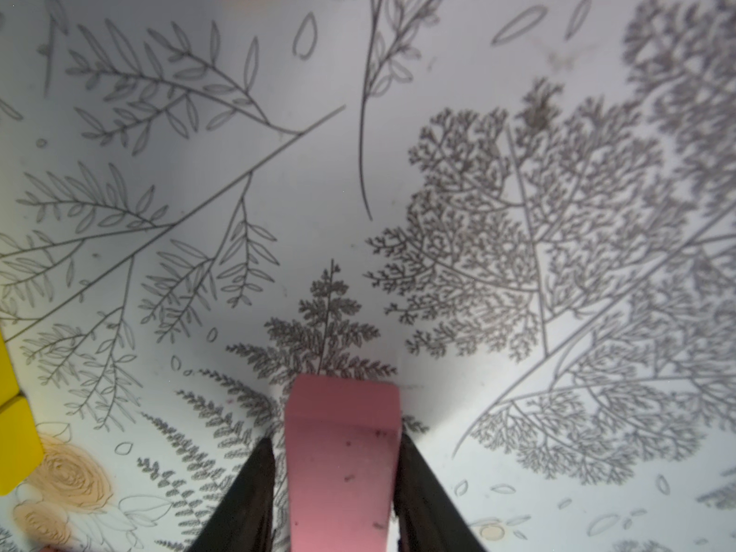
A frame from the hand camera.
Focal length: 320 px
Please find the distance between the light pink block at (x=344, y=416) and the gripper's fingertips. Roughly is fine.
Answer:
2 cm
